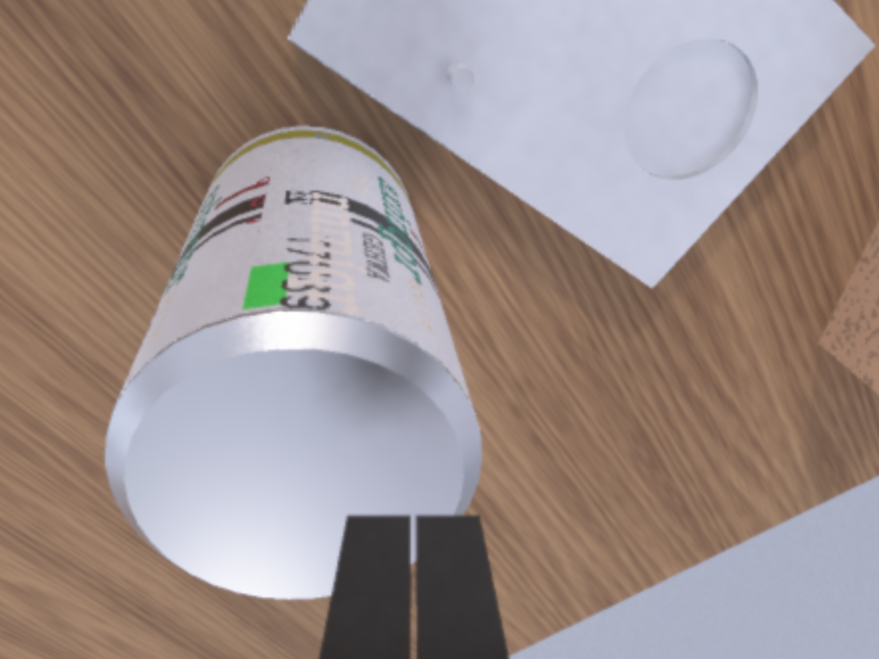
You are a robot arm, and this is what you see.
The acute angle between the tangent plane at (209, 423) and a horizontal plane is 0 degrees.
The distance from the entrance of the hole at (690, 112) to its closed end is 0.3 cm.
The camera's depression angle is 59 degrees.
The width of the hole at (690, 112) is 3.9 cm.
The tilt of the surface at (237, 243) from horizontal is 90 degrees.
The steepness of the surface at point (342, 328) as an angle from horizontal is 46 degrees.
